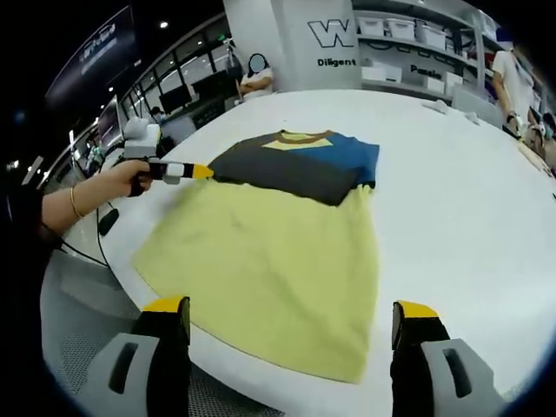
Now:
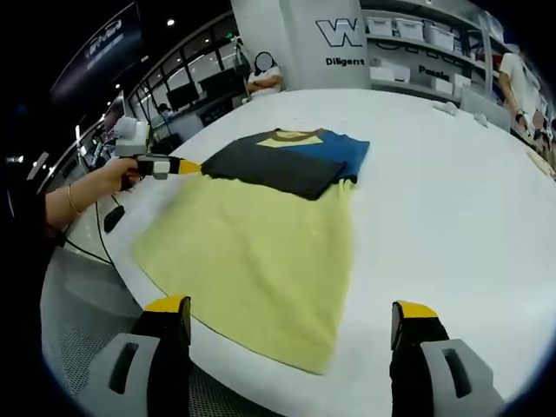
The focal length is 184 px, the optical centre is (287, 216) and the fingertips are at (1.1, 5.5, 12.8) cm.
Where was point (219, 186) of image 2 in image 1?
[229, 190]
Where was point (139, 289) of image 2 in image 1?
[139, 294]
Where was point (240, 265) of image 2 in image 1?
[254, 273]
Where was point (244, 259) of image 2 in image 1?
[259, 267]
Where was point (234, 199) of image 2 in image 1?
[247, 204]
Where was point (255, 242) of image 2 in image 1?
[271, 250]
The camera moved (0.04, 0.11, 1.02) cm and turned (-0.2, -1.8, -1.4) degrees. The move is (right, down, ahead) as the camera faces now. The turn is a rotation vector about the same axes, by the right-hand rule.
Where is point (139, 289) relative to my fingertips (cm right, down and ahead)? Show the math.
Match in image 1: (139, 294)
Lens distortion: too large to triangulate
Depth ≈ 19.7 cm
Right of the camera ≈ -22.8 cm
Down from the camera ≈ 11.2 cm
From the fingertips = (right, down, depth) − fingertips = (-22.8, 11.2, 19.7) − (1.1, 5.5, 12.8) = (-23.9, 5.7, 6.9) cm
Is that point where the fingertips would close? no
